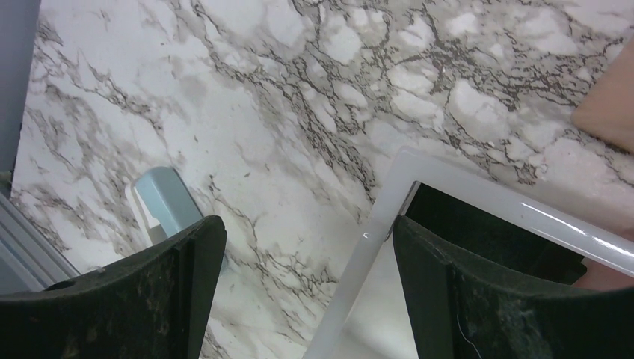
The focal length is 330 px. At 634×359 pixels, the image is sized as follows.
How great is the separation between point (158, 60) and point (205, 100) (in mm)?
57

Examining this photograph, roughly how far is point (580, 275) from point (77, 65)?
422 mm

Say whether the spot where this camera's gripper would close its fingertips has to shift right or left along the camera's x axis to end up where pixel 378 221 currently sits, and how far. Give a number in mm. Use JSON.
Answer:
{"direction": "right", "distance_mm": 30}

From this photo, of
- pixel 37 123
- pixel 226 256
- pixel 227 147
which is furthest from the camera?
pixel 37 123

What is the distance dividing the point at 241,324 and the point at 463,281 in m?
0.254

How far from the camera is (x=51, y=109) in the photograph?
0.333 m

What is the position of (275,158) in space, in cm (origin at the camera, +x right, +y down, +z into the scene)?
(-3.2, -1.7, 23.7)

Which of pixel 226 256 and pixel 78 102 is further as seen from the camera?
pixel 78 102

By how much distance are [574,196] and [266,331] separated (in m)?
0.241

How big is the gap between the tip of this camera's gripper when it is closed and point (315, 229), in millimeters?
88

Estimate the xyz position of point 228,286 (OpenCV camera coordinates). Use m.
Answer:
(-0.079, 0.092, 0.282)

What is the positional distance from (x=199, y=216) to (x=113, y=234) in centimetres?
13.0

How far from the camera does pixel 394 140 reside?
201 mm

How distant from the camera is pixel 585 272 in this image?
6.60 inches

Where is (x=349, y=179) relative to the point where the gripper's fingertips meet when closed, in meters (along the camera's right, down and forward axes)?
(0.026, -0.020, 0.069)

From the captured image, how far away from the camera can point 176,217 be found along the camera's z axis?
0.836ft

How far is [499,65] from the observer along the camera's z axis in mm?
172

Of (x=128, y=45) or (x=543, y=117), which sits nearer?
(x=543, y=117)

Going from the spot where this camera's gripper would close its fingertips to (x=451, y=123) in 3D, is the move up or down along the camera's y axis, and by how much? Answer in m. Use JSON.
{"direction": "up", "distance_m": 0.052}

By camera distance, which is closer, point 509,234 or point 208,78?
point 509,234

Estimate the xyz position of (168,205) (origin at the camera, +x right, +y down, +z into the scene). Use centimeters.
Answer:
(-11.9, 1.9, 25.5)

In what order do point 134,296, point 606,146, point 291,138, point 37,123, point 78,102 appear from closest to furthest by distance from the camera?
1. point 134,296
2. point 606,146
3. point 291,138
4. point 78,102
5. point 37,123

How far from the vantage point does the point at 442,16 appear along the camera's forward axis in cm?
17.8

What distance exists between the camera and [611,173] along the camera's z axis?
0.531 feet

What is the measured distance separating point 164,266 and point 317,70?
0.160 meters

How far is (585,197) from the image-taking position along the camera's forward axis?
168 millimetres

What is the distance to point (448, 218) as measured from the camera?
0.185 meters
